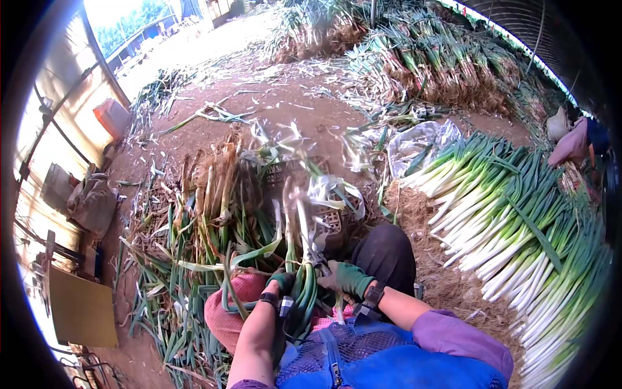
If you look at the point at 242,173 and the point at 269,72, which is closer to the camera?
the point at 242,173

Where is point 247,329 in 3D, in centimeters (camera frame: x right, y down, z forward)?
(-14.6, 28.2, 34.8)

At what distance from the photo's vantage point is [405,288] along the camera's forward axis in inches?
18.52

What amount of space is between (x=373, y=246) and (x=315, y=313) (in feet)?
0.971

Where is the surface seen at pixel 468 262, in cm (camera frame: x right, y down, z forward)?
(64.0, 26.1, 61.8)

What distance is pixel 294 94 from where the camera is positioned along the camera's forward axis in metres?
1.510

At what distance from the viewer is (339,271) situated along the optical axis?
48.4 cm

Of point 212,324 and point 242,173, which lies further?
point 242,173

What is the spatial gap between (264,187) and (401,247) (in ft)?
2.111

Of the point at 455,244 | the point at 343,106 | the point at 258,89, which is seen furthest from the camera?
the point at 258,89

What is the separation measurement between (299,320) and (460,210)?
82.3cm

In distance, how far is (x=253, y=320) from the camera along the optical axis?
377 mm

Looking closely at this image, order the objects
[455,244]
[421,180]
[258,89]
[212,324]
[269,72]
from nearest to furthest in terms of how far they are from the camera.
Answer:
[212,324] → [455,244] → [421,180] → [258,89] → [269,72]

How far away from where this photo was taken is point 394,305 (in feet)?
1.232

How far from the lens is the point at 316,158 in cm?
89.5

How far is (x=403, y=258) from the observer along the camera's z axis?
46.3 centimetres

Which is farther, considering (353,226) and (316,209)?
(353,226)

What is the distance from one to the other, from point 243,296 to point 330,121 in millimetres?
1226

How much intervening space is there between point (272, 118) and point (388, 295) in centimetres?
136.2

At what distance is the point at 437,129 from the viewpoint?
127.6 centimetres

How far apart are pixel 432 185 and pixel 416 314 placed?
69.6 cm

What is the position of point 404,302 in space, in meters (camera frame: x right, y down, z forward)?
(0.198, 0.228, 0.370)

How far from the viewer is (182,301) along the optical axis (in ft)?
2.226
